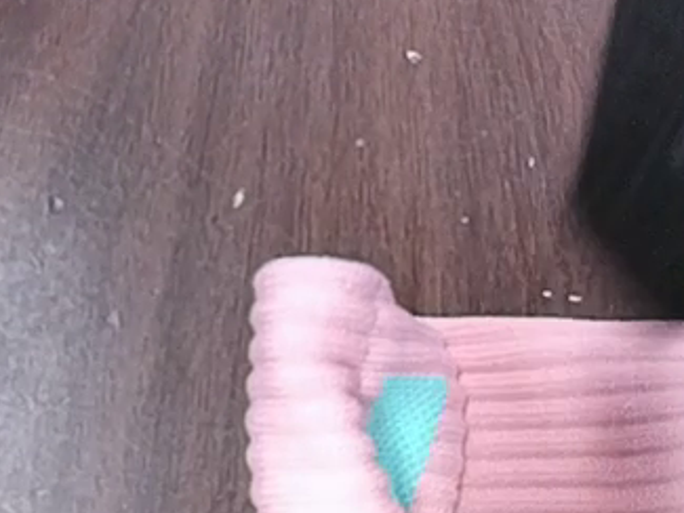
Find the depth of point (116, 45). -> 13.2 centimeters.
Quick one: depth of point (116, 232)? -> 11.8 centimeters.
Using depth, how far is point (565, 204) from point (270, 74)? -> 6.3 centimeters.
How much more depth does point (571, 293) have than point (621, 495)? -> 2.1 centimeters.
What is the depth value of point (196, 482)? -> 10.7 centimeters.
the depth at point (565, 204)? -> 13.5 centimeters.
